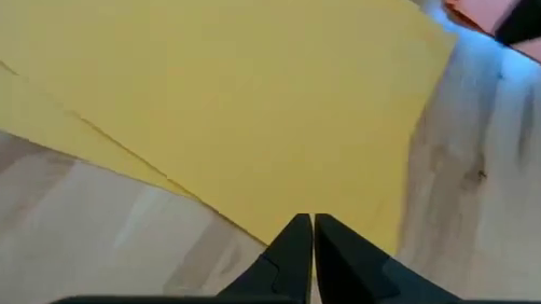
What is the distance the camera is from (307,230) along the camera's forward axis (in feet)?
0.29

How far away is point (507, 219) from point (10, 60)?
333 mm

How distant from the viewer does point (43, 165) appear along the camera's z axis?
0.620 feet

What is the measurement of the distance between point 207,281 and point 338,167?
0.347 ft

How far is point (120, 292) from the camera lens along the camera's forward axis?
171mm

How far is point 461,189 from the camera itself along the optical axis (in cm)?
23.6

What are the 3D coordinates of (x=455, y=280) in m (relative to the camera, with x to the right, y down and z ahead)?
(0.112, 0.078, 0.206)

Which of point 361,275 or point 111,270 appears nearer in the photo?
point 361,275

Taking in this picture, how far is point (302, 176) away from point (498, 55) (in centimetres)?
23.1

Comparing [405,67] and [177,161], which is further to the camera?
[405,67]

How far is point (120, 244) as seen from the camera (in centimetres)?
18.2

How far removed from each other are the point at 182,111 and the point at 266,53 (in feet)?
0.26

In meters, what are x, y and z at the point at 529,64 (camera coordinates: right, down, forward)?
(0.237, -0.080, 0.318)

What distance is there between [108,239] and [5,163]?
0.225 ft

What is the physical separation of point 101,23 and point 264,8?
0.12m

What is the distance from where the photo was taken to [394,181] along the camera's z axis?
0.745 feet

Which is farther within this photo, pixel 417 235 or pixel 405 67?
pixel 405 67

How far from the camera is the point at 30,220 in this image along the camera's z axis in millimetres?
175

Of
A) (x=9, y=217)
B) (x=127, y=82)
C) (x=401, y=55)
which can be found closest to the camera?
(x=9, y=217)

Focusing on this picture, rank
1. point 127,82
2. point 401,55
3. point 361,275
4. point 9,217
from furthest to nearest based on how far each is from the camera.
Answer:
point 401,55, point 127,82, point 9,217, point 361,275

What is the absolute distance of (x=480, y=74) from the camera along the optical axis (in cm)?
29.4

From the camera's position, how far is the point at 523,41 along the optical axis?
0.25 metres

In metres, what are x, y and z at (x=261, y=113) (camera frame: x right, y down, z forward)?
(-0.006, -0.025, 0.235)
